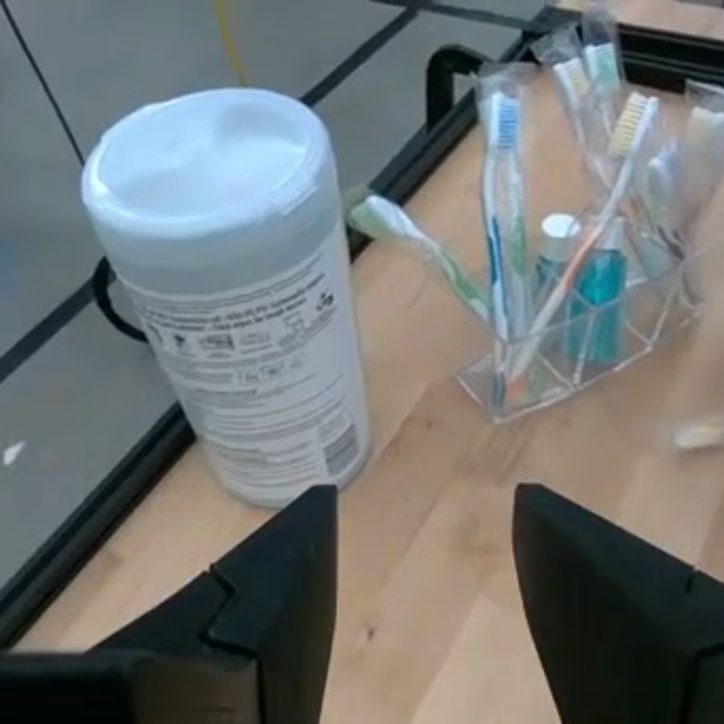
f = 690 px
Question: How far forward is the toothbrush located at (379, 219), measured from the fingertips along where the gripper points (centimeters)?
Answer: About 26 cm.

